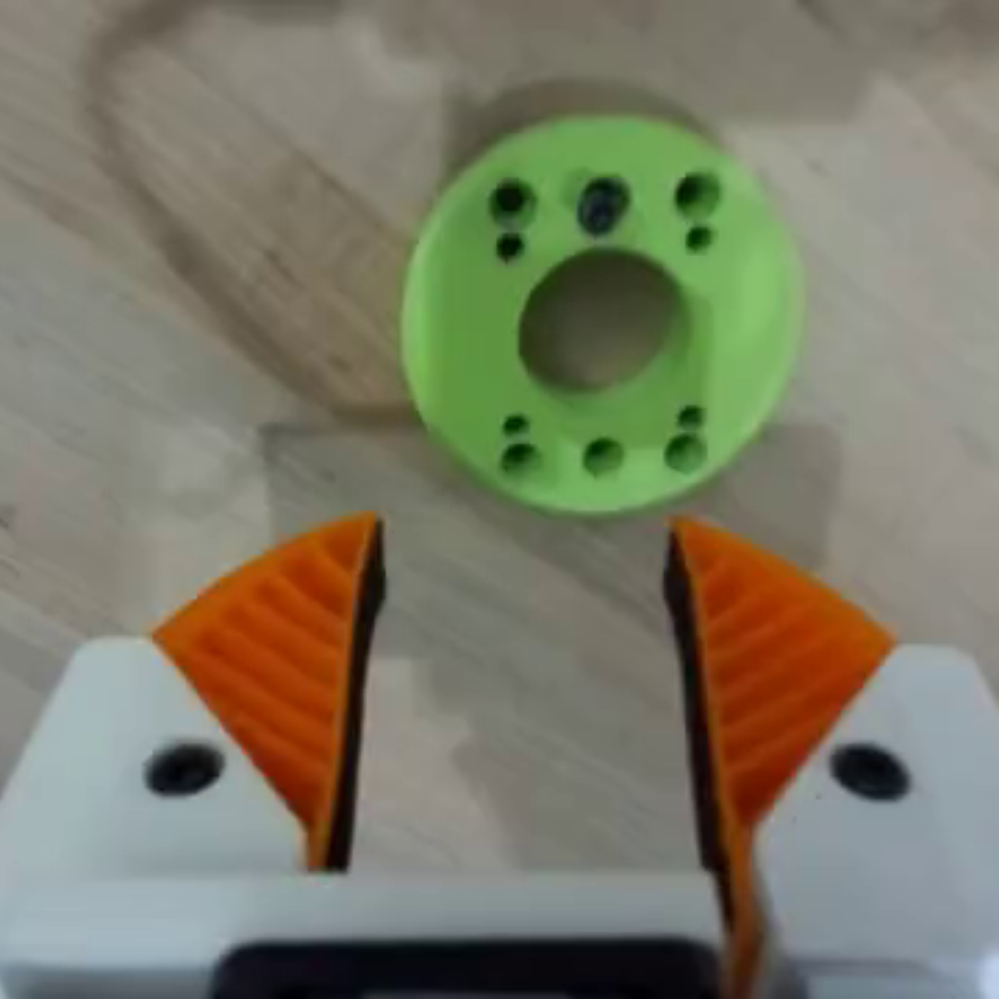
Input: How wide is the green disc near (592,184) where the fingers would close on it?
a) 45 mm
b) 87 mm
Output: b) 87 mm
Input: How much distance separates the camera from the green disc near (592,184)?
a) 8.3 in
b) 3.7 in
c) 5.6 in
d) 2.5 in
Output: a) 8.3 in
